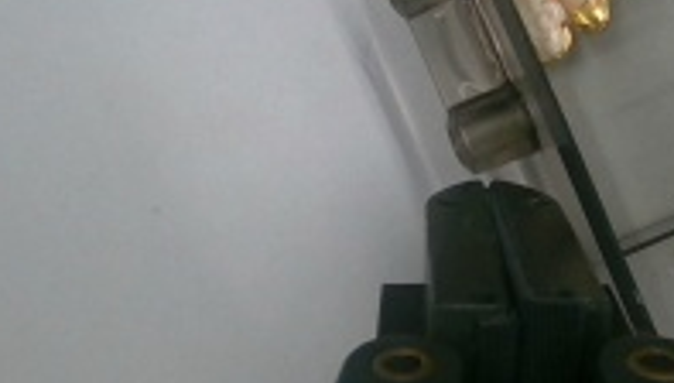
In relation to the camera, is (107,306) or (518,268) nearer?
(518,268)

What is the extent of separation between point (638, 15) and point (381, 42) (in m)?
0.043

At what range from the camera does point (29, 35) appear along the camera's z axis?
5.20 inches

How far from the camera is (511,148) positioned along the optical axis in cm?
9.1

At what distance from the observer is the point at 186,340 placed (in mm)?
124

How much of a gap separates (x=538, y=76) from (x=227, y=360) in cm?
6.9

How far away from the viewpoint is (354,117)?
0.124 meters

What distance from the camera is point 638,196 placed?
0.386 ft

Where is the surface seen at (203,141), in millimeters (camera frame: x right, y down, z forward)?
(-22, -8, 127)

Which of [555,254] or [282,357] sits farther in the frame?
[282,357]

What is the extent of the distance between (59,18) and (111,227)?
3.7 cm

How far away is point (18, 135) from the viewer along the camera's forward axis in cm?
13.1

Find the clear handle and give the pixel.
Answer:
[460,42]

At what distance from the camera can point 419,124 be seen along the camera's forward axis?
123 millimetres

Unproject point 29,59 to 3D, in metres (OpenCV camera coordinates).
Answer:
(-0.052, -0.022, 0.132)

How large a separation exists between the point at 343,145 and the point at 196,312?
1.44 inches

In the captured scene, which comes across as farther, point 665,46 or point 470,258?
point 665,46

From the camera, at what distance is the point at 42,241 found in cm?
12.8
